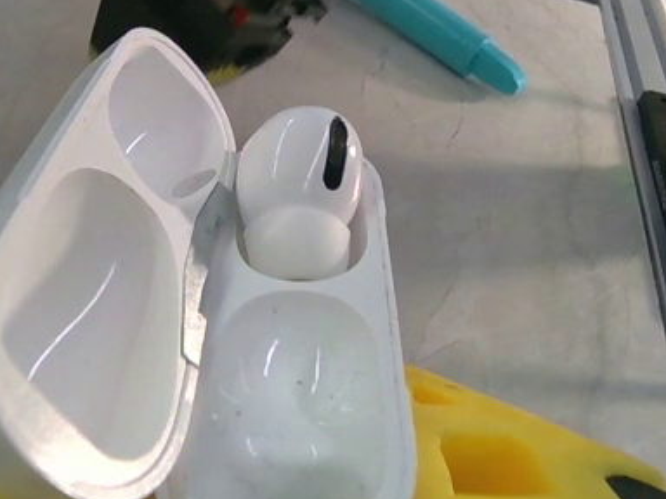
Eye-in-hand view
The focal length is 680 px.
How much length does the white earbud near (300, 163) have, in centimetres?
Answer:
2
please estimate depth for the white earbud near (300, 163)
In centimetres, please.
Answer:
8
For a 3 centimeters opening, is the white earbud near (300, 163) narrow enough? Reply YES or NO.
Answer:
YES
